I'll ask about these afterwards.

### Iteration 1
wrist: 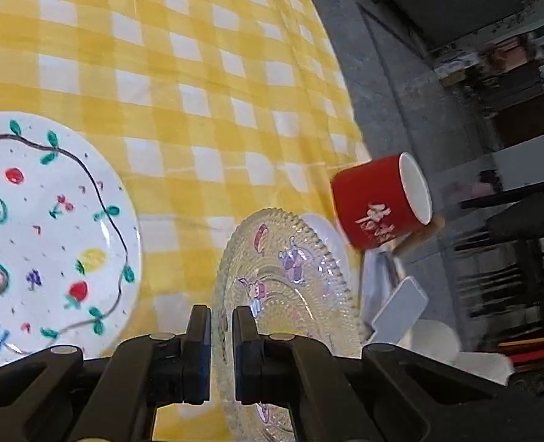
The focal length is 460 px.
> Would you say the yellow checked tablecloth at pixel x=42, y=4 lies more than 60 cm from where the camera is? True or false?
False.

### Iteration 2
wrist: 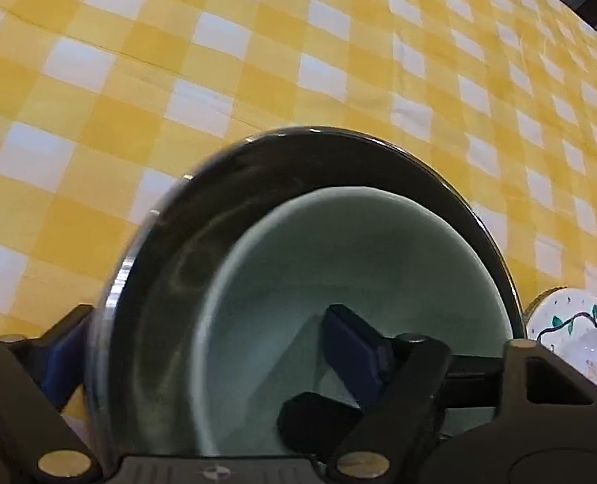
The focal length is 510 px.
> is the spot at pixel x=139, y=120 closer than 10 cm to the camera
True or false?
False.
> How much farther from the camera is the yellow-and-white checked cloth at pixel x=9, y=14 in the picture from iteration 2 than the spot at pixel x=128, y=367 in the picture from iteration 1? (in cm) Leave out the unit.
11.7
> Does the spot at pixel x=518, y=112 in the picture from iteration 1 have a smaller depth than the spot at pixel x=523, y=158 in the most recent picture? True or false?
False.
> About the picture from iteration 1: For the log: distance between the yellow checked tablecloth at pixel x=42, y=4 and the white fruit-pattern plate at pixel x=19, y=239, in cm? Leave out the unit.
17.2
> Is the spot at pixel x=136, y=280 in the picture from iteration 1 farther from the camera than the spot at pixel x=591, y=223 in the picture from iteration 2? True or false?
False.
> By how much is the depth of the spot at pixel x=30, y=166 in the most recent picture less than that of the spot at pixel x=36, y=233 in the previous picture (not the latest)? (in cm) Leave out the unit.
3.5
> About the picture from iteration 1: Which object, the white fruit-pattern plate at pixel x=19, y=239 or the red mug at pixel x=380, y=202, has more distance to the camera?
red mug
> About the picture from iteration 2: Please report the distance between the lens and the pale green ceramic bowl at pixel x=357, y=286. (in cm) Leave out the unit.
14.0
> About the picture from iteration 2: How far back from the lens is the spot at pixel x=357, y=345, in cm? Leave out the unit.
11.5
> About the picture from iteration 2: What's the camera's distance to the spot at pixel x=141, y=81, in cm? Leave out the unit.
22.6
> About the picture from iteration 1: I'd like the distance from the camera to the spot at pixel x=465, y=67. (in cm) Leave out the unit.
334.6
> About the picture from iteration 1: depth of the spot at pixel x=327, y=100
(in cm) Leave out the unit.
57.1
